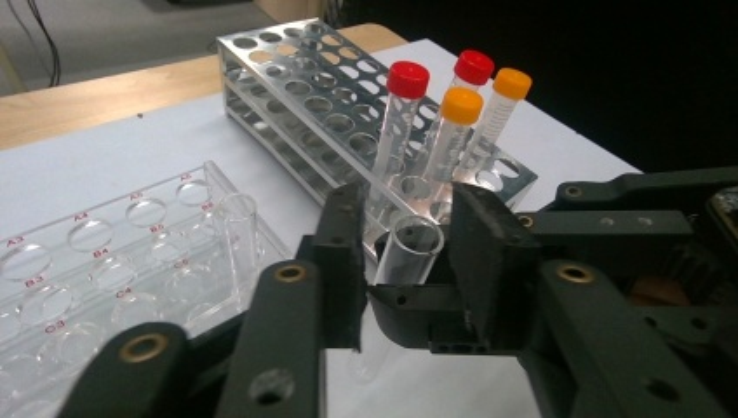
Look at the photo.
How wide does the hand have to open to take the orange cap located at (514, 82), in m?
0.022 m

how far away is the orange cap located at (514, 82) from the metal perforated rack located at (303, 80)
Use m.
0.144 m

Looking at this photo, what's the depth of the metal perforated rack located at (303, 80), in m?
0.274 m

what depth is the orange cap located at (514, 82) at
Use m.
0.222 m

